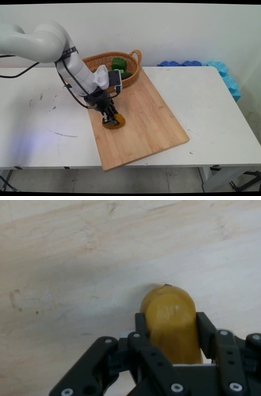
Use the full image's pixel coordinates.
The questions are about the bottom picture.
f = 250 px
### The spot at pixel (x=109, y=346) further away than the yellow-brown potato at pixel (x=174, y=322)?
no

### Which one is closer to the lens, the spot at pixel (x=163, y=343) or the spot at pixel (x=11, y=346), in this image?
spot at pixel (x=163, y=343)

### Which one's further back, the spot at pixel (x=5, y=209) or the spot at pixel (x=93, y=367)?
spot at pixel (x=5, y=209)

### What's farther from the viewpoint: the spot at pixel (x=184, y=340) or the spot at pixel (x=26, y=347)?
spot at pixel (x=26, y=347)

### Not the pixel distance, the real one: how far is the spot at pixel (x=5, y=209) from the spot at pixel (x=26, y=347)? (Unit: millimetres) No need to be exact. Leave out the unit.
117

